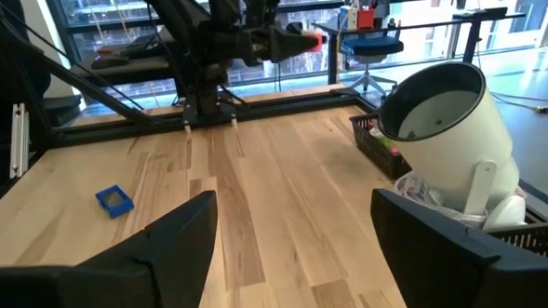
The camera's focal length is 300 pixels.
[request] How far into the scene is the surface at x=79, y=0, counting from the camera?
[reply] 2.96 m
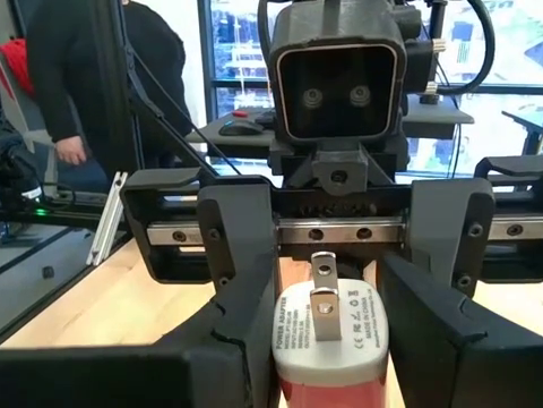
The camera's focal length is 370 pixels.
[request] How far into the scene is the surface at x=429, y=197, counting from the camera?
[reply] 0.13 m
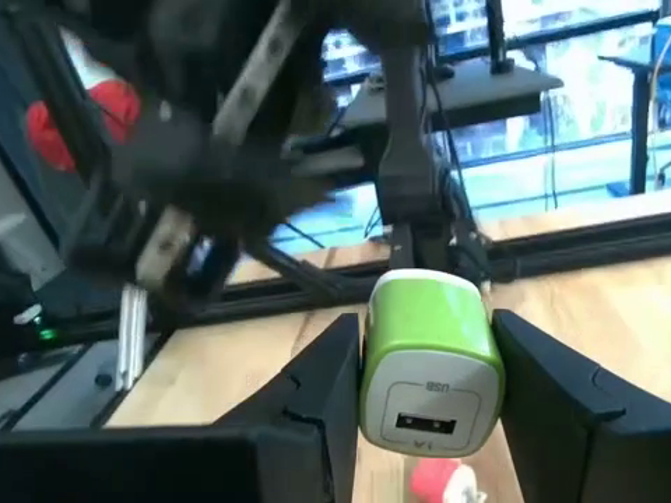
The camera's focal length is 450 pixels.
[request] How far into the scene is the surface at x=600, y=41, counting from the camera?
[reply] 2.87 m
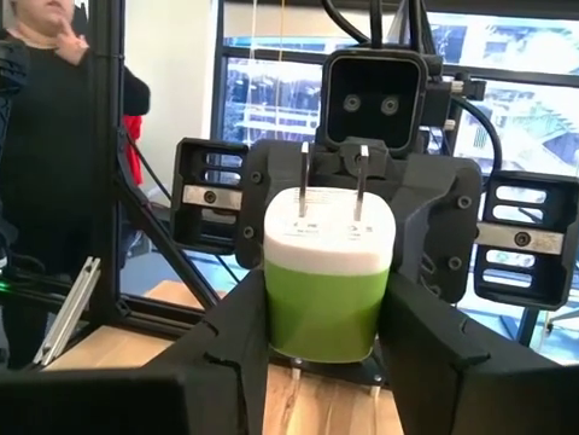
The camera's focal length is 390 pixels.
[request] How far into the scene is the surface at x=532, y=128, counting from the camera?
[reply] 3.11 m
